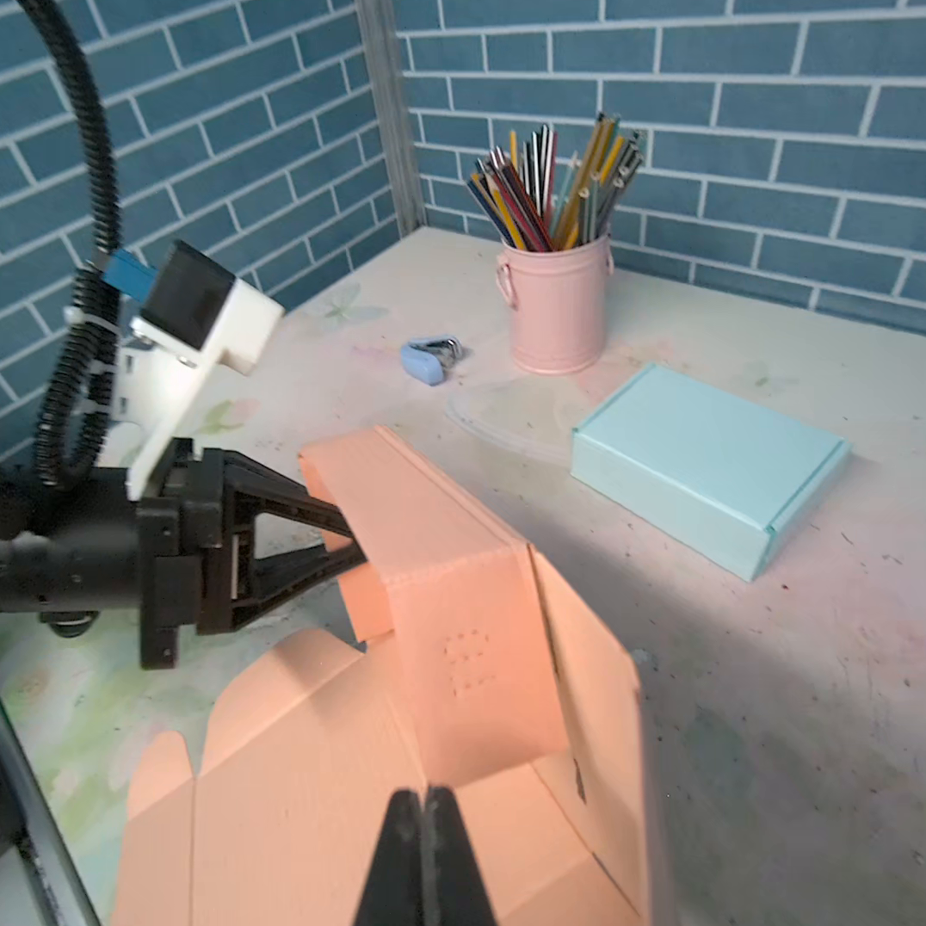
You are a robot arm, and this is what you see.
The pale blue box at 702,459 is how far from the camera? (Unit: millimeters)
Around 403 millimeters
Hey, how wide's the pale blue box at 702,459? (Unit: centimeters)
Around 15.3 centimeters
